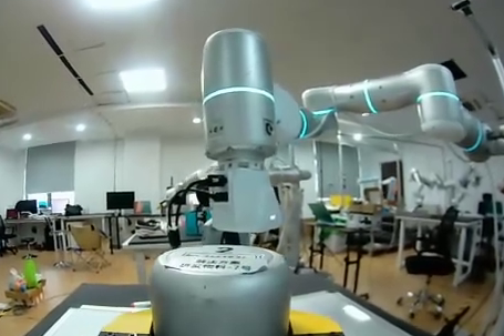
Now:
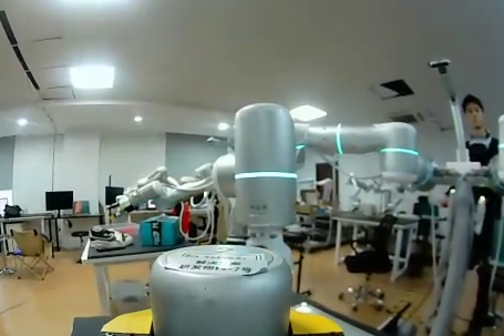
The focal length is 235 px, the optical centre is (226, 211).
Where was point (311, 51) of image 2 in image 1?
[355, 37]
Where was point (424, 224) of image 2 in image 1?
[488, 224]
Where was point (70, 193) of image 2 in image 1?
[131, 193]
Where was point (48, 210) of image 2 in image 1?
[108, 209]
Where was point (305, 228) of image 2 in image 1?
[363, 225]
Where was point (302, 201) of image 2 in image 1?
[366, 200]
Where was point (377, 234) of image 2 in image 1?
[440, 235]
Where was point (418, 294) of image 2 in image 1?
[478, 299]
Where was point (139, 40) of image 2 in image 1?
[182, 41]
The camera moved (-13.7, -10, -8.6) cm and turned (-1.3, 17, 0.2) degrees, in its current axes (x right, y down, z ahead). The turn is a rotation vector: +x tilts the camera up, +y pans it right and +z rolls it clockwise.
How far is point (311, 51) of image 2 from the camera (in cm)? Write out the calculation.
Match in image 1: (355, 37)
Lens distortion: too large to triangulate
Estimated depth ≈ 200.3 cm
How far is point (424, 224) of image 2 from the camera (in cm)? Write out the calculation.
Match in image 1: (488, 224)
Lens distortion: too large to triangulate
Estimated depth ≈ 326.1 cm
